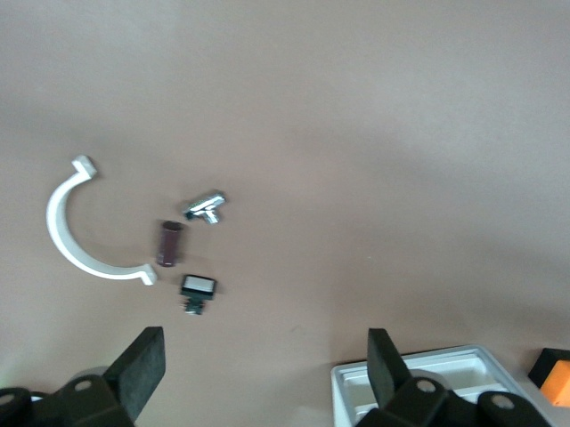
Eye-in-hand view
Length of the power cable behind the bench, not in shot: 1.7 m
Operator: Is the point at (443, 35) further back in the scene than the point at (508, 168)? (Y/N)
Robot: N
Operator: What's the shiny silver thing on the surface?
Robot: It looks like a small T-shaped metal fitting.
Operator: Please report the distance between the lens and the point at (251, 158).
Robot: The point at (251, 158) sits 472 mm from the camera.
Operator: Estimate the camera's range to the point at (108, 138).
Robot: From the lens, the point at (108, 138) is about 446 mm away.
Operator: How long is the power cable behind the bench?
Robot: The power cable is 1.7 m long.
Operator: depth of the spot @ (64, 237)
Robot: From where the picture was taken, the spot @ (64, 237) is about 477 mm away.
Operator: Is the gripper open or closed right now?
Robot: It's open, with a wide gap between the two black fingers.
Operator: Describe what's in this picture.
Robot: A wrist-camera view of a plain beige-grey surface with a white curved piece, a shiny metal fitting, a dark brown cylinder and a small black part with a pale top, plus black gripper fingers, a white tray and an orange-and-black object along the bottom edge.
